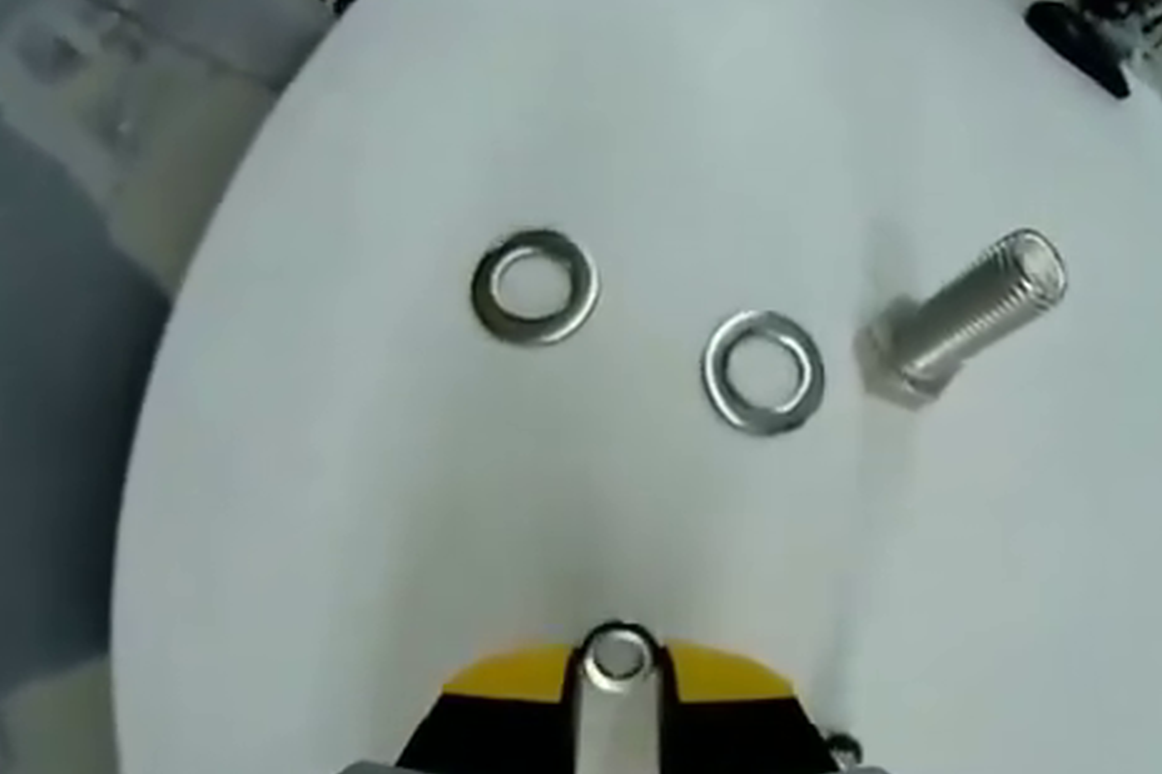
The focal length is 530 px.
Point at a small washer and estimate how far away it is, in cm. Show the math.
Location: (537, 241)
Endpoints: (472, 286), (597, 286)
Span in the image = 597 - 472 = 125 px
True span ~ 3.6 cm
Distance = focal length * true span / span in the image = 530 * 3.6 / 125 = 15.3 cm
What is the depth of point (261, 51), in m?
0.175
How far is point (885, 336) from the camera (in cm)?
13.9
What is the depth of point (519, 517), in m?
0.133
